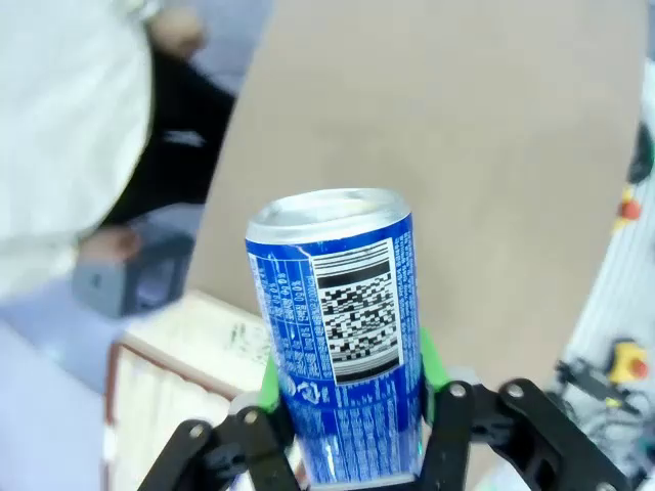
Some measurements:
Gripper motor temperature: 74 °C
Prompt: Camera-to-blue can located at (338, 339) range? No need to be exact.
Response: 10 cm.

Prompt: Calculate the distance from the blue can located at (338, 339) to the point at (238, 152). No need to be exact.
Response: 46 cm.

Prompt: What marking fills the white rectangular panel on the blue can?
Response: a black-and-white barcode-like pattern

Prompt: Identify whichever of the point at (385, 202) and the point at (238, 152) lies farther from the camera.
Response: The point at (238, 152).

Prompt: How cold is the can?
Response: can't tell from the photo

Prompt: Give me the range from the camera to the point at (496, 355). No need to be exact.
Response: 51 cm.

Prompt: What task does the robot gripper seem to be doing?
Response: picking up or holding a can

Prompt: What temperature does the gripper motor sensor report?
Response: The gripper motor temperature is 74 °C.

